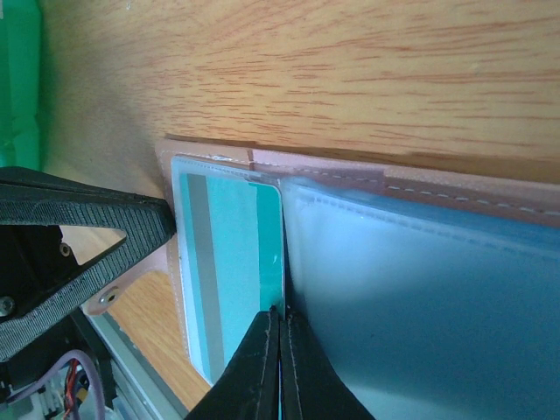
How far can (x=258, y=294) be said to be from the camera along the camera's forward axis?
0.333 ft

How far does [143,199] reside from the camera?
0.134 m

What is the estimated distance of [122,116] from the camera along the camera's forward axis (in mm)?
165

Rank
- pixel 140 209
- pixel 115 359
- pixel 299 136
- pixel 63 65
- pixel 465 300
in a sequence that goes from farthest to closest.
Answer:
pixel 115 359 > pixel 63 65 > pixel 140 209 > pixel 299 136 > pixel 465 300

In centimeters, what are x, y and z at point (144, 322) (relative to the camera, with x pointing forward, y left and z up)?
(21.0, 8.2, -7.1)

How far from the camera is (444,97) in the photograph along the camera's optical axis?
59 millimetres

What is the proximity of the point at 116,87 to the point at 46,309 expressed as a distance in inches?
3.98

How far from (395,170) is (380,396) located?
5.3cm

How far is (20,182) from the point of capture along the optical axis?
13.0 centimetres

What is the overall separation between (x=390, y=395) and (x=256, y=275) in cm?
4.6

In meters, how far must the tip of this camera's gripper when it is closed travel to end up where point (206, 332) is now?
0.051

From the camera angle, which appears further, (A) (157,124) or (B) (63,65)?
(B) (63,65)

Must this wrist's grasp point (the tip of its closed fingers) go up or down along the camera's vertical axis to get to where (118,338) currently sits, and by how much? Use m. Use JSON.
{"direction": "down", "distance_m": 0.080}

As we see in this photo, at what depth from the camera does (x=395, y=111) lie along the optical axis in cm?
6.6

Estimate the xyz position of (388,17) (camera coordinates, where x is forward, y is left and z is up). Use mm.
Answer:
(63, -20, 35)

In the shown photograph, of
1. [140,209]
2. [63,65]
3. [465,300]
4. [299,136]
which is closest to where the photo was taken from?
[465,300]

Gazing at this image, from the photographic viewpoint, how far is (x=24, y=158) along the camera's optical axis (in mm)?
308

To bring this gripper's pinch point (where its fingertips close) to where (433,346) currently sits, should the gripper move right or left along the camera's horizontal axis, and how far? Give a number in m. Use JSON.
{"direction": "right", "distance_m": 0.029}

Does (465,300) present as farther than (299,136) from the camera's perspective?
No

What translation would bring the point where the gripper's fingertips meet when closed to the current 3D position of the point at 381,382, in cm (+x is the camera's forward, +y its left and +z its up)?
(-1.7, -2.3, -0.6)

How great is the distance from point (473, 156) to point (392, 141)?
0.050ft

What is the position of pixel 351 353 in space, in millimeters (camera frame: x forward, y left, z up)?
(82, -18, -35)

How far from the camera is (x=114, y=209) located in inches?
4.88

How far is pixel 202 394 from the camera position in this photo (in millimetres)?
169

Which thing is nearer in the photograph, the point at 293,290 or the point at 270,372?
the point at 270,372

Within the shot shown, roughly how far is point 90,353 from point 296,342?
0.311 meters

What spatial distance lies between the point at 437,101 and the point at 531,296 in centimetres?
3.5
